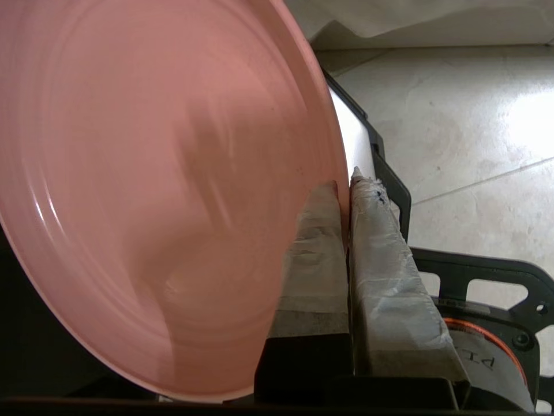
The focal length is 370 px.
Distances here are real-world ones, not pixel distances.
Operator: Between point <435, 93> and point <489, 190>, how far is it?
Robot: approximately 0.227 m
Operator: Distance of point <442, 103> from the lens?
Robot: approximately 0.723 m
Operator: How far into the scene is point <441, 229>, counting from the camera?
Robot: approximately 0.772 m
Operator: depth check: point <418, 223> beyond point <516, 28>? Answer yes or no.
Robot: yes
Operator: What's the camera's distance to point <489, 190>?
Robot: approximately 0.718 m
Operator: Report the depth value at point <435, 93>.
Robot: approximately 0.724 m
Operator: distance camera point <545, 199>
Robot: approximately 0.680 m
